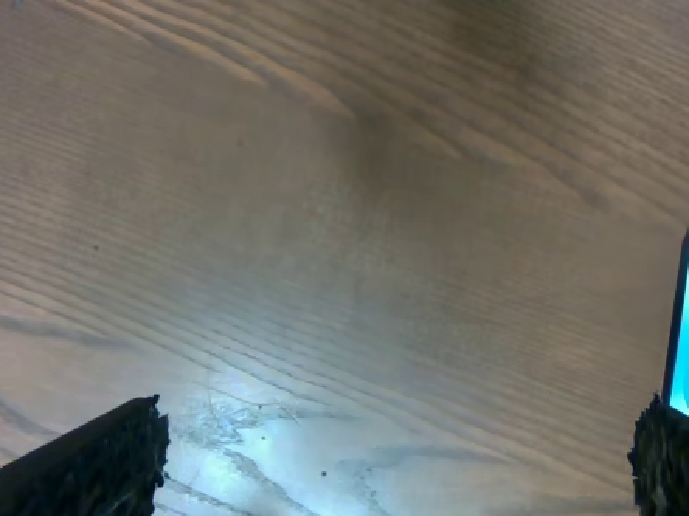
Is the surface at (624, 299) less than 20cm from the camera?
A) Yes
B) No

B

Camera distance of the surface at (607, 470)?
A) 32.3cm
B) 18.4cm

A

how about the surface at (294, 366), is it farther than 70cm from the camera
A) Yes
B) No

B

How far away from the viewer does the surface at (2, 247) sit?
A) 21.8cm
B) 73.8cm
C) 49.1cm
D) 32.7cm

D

